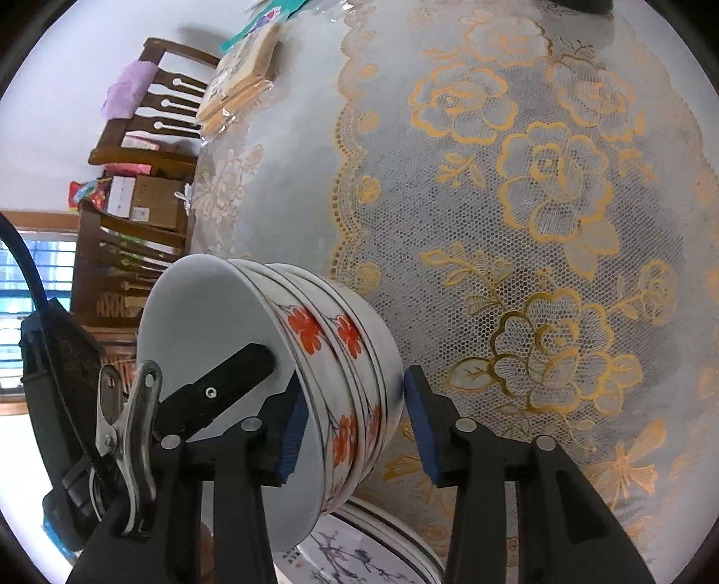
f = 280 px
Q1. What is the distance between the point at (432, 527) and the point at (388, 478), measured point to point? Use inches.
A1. 2.2 inches.

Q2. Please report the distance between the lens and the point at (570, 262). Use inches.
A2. 4.5 inches.

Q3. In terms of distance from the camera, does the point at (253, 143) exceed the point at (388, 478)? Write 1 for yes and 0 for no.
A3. 1

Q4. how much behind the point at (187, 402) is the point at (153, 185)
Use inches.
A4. 40.7 inches.

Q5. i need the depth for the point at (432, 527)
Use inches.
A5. 5.8 inches.

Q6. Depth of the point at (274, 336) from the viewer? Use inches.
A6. 5.5 inches.

